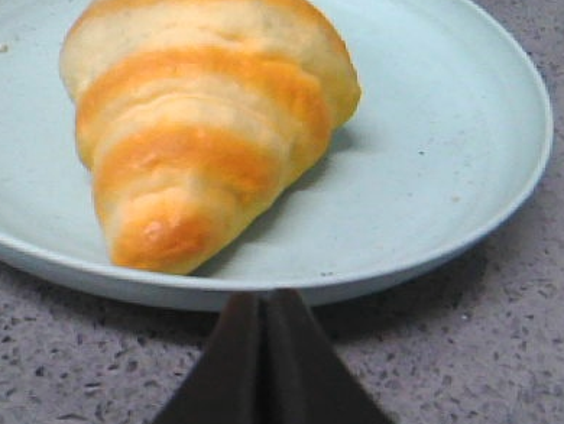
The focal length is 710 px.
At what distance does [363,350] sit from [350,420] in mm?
93

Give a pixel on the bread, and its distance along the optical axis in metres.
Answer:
[200,96], 0.167 metres

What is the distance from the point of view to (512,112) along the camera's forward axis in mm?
221

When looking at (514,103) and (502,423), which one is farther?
(514,103)

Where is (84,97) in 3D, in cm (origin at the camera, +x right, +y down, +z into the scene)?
(-5.1, -3.0, 18.1)

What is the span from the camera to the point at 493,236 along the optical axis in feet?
0.68

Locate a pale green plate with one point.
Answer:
(440, 184)

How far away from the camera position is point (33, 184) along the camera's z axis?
190 mm

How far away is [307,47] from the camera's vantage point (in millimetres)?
183

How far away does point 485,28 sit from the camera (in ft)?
0.81

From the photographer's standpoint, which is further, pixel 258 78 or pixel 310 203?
pixel 310 203

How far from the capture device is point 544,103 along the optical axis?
8.15 inches

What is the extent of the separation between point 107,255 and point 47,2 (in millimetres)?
126

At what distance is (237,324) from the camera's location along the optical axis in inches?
3.99

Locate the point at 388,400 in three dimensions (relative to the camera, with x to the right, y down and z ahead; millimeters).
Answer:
(23, 41, 162)

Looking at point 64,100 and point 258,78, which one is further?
point 64,100

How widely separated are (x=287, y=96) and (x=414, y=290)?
0.06 metres

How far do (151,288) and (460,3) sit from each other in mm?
172

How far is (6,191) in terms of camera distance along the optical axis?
186mm
